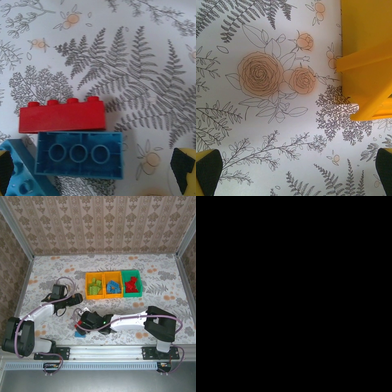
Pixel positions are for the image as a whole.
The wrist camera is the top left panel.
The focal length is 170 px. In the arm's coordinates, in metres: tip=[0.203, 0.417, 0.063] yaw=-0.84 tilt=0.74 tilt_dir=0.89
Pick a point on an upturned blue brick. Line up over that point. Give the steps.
Upturned blue brick: pixel (79, 154)
Going straight down, the gripper lands at: (97, 154)
Gap right in the image ≈ -0.013 m
Gap up in the image ≈ -0.001 m
Image right, in the arm's axes = (cos(yaw), sin(yaw)) = (cos(-0.84), sin(-0.84)) = (0.667, -0.745)
Image up, in the arm's axes = (-sin(yaw), cos(yaw)) = (0.745, 0.667)
Move = gap right × image right + gap up × image up = -0.013 × (0.667, -0.745) + (-0.001) × (0.745, 0.667) = (-0.009, 0.009) m
Goal = tip + move = (0.203, 0.417) + (-0.009, 0.009) = (0.194, 0.426) m
Distance to move = √((-0.009)² + 0.009²) = 0.013 m
Lined up already (within 0.02 m)? 0.013 < 0.02, so yes
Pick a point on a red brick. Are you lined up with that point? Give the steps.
Red brick: pixel (61, 116)
Going straight down, the gripper lands at: (97, 154)
Gap right in the image ≈ -0.024 m
Gap up in the image ≈ 0.027 m
Image right, in the arm's axes = (cos(yaw), sin(yaw)) = (cos(-0.84), sin(-0.84)) = (0.667, -0.745)
Image up, in the arm's axes = (-sin(yaw), cos(yaw)) = (0.745, 0.667)
Move = gap right × image right + gap up × image up = -0.024 × (0.667, -0.745) + 0.027 × (0.745, 0.667) = (0.004, 0.036) m
Goal = tip + move = (0.203, 0.417) + (0.004, 0.036) = (0.207, 0.453) m
Distance to move = √(0.004² + 0.036²) = 0.036 m
Lined up (within 0.02 m)? 0.036 ≥ 0.02, so no
